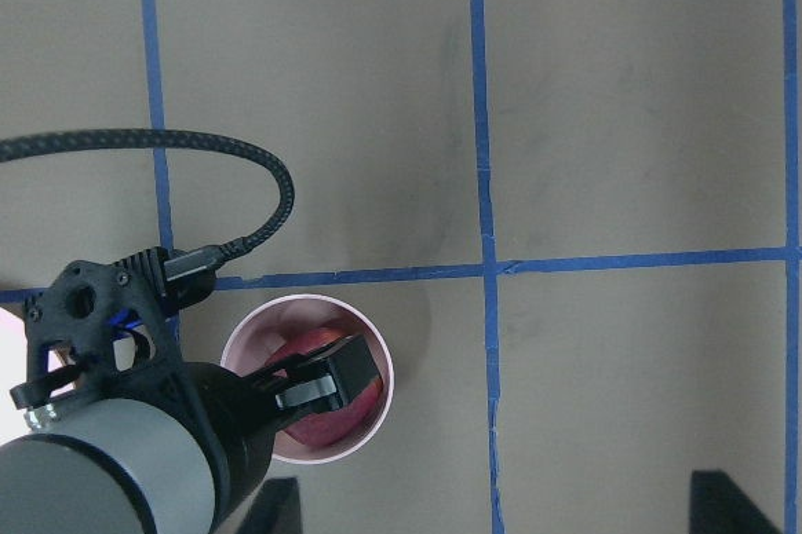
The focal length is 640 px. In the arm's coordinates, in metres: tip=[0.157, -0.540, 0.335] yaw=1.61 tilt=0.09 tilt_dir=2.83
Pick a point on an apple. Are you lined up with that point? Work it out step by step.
Apple: at (317, 430)
Where the gripper would land: (450, 324)
Error right in the picture ≈ -0.099 m
Error up in the picture ≈ -0.069 m
Picture right, in the arm's axes = (cos(yaw), sin(yaw)) = (cos(1.61), sin(1.61)) = (-0.039, 0.999)
Picture up, in the arm's axes = (-sin(yaw), cos(yaw)) = (-0.999, -0.039)
Move = error right · picture right + error up · picture up = -0.099 · (-0.039, 0.999) + (-0.069) · (-0.999, -0.039) = (0.073, -0.096) m
New position = tip + move = (0.157, -0.540) + (0.073, -0.096) = (0.230, -0.636) m
Length of the move = √(0.073² + (-0.096)²) = 0.121 m
Lined up (within 0.02 m)? 0.121 ≥ 0.02, so no
